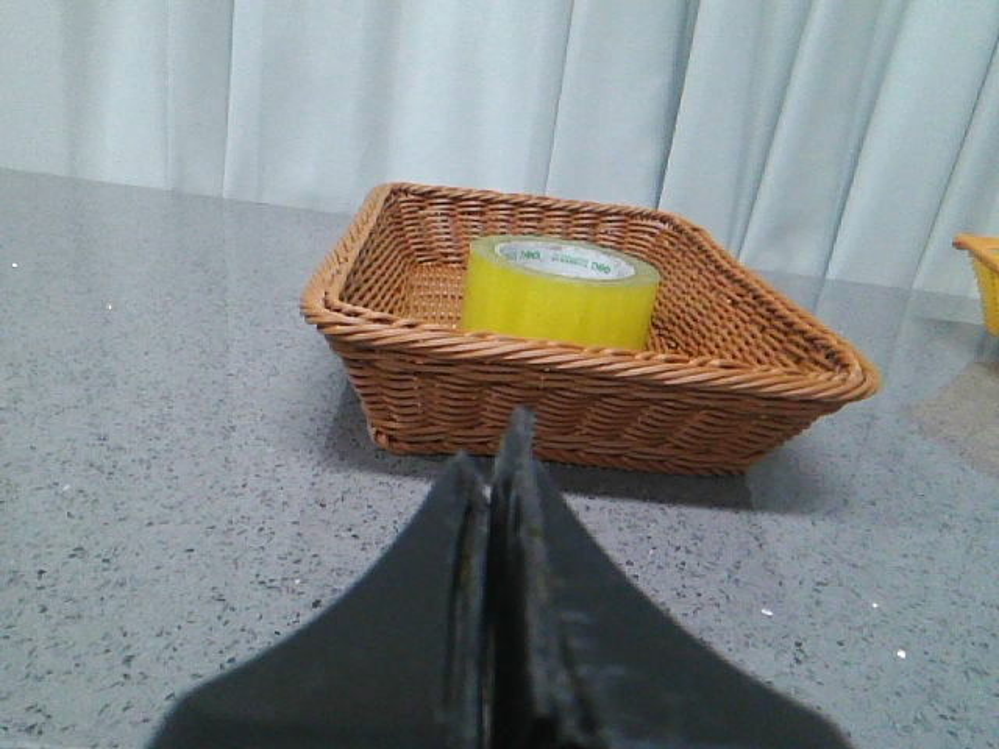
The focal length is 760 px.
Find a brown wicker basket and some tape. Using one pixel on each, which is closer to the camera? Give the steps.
Brown wicker basket: pixel (737, 370), depth ≈ 29.4 cm
Tape: pixel (533, 287), depth ≈ 39.4 cm
Depths: 29.4 < 39.4
Closer: brown wicker basket
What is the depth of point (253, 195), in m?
0.770
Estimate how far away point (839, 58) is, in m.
0.731
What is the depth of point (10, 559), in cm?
24.2
